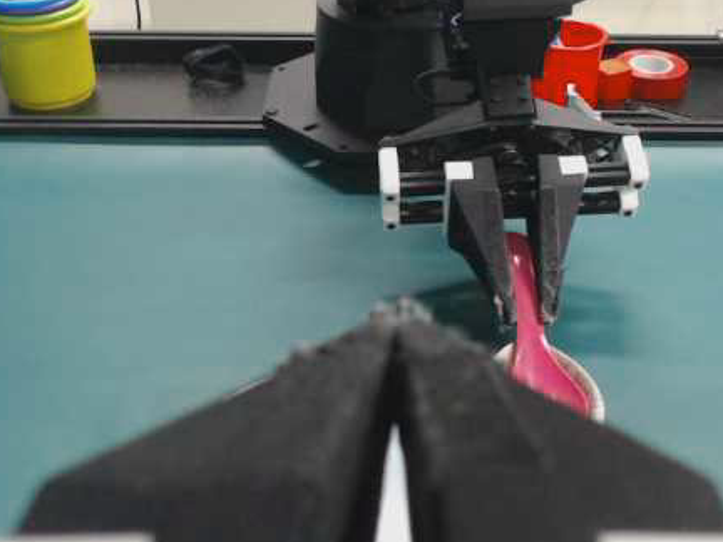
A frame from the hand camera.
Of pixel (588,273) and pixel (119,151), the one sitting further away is pixel (119,151).
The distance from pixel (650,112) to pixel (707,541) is 82 centimeters.
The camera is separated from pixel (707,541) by 6 centimeters.
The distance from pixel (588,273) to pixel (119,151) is 35 centimeters.
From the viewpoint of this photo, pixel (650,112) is 84 centimeters away.
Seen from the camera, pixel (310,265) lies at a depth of 67 centimeters.
